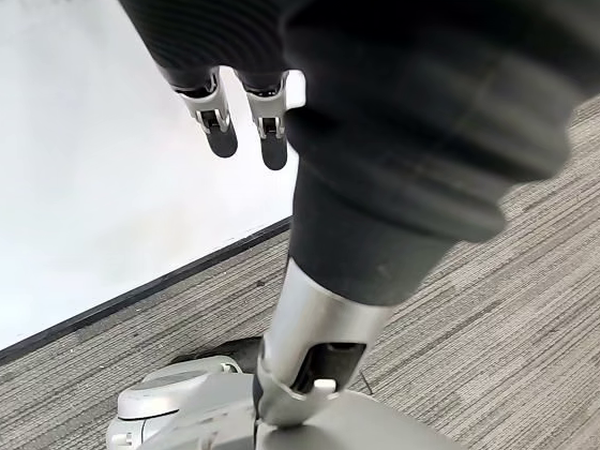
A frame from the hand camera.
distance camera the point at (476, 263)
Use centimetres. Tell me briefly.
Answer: It's about 68 cm away.
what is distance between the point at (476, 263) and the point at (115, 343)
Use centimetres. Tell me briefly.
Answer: It's about 67 cm.
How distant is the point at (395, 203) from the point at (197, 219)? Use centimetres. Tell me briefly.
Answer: They're about 42 cm apart.
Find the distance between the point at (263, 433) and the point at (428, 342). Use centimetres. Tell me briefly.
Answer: Best guess: 60 cm.
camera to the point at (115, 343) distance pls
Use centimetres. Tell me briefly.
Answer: It's about 50 cm away.
